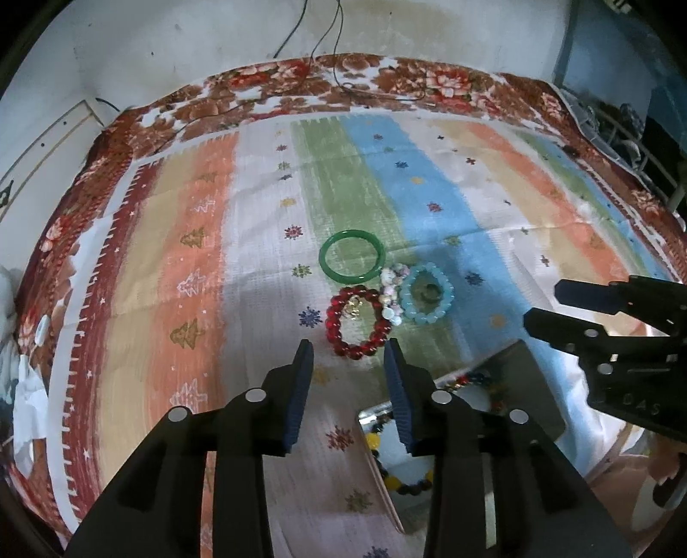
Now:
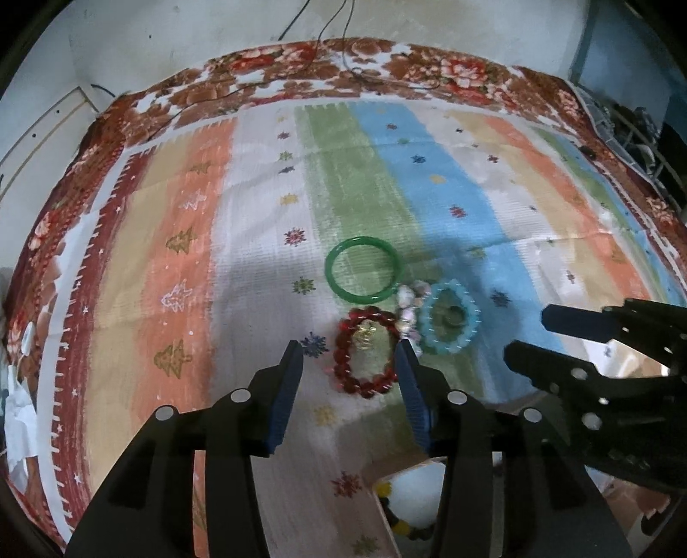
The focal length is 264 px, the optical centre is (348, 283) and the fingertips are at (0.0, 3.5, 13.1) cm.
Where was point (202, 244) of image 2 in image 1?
[213, 239]
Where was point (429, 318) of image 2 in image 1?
[408, 294]
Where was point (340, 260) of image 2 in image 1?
[332, 250]
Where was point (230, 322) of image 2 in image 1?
[239, 302]
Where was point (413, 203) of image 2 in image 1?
[395, 201]
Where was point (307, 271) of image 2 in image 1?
[304, 259]
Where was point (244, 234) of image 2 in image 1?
[249, 231]
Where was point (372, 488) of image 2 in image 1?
[363, 441]
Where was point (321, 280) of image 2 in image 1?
[316, 266]
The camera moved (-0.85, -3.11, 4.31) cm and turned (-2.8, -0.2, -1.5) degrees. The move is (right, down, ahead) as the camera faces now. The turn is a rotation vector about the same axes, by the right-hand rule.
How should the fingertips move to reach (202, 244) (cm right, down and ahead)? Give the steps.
Same point in image 1: (213, 239)
Lens distortion: large, but it mostly cancels out here
Corrected for the turn = (213, 239) rotated by (2.8, 0.2, 1.5) degrees = (214, 222)
Parallax in y = 222 - 244 = -22 px
Pixels from centre = 222 - 283 = -61 px
Depth = (focal length * move down - pixels from centre * move ahead) / parallax = (264 * (-3.11) - (-61) * 4.31) / (-22) = (-821.04 - (-262.91)) / (-22) = -558.13 / (-22) = 25.4 cm
Right of the camera ~ -15.9 cm
Down from the camera ~ -4.3 cm
From the fingertips = (right, down, depth) - fingertips = (-15.9, -4.3, 25.4) - (0.0, 3.5, 13.1) = (-15.9, -7.8, 12.3) cm
Between the fingers? no
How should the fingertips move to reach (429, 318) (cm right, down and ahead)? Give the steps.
Same point in image 1: (408, 294)
Lens distortion: small
Corrected for the turn = (408, 294) rotated by (2.8, 0.2, 1.5) degrees = (409, 283)
Parallax in y = 283 - 318 = -35 px
Pixels from centre = 283 - 283 = 0 px
Depth = (focal length * move down - pixels from centre * move ahead) / parallax = (264 * (-3.11) - 0 * 4.31) / (-35) = (-821.04 - 0) / (-35) = -821.04 / (-35) = 23.5 cm
Right of the camera ~ 7.5 cm
Down from the camera ~ 3.2 cm
From the fingertips = (right, down, depth) - fingertips = (7.5, 3.2, 23.5) - (0.0, 3.5, 13.1) = (7.5, -0.3, 10.4) cm
Between the fingers? no
